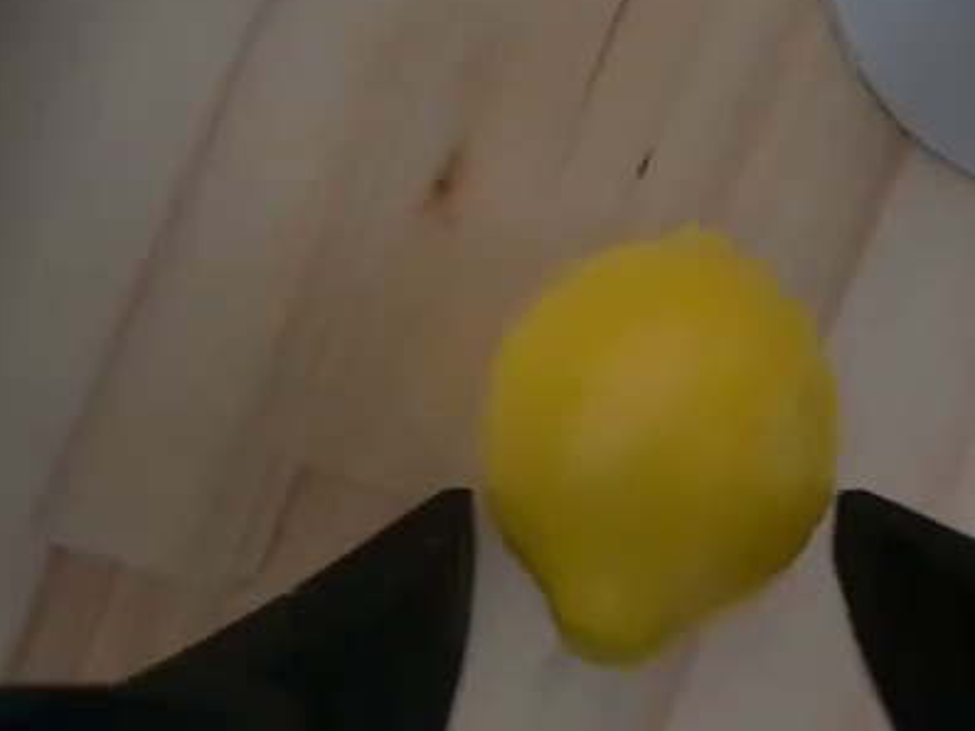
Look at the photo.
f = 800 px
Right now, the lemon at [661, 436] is 0.02 m from the gripper tips.
